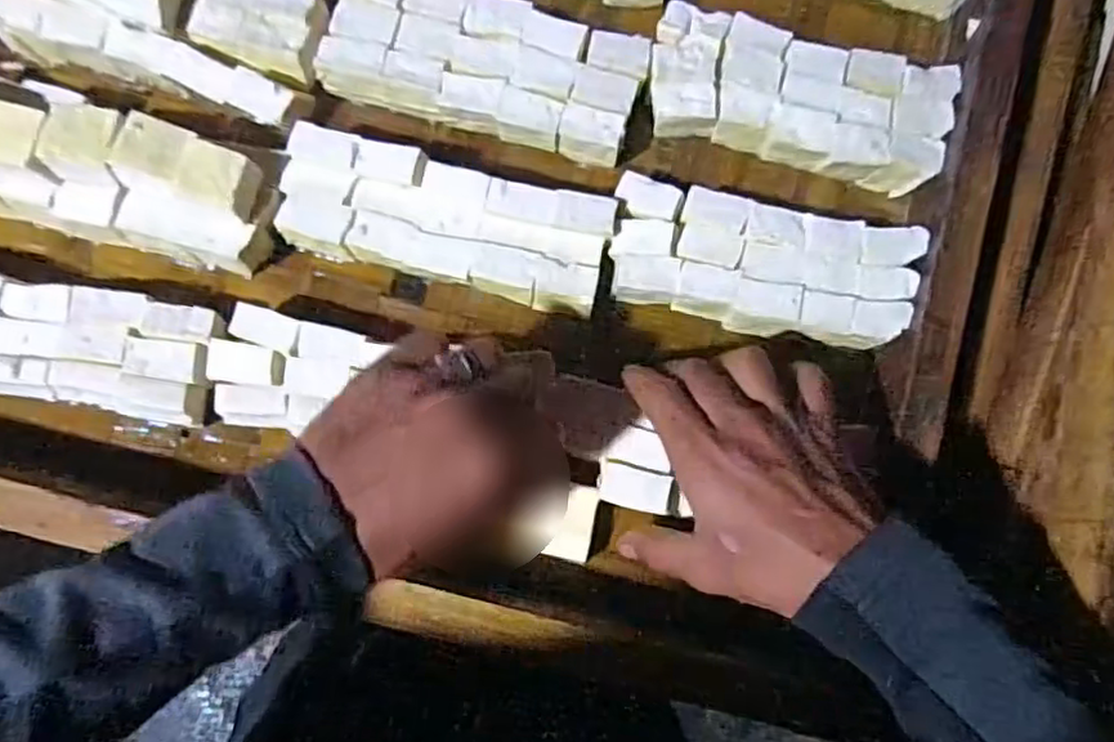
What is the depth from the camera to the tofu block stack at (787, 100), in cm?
42.4
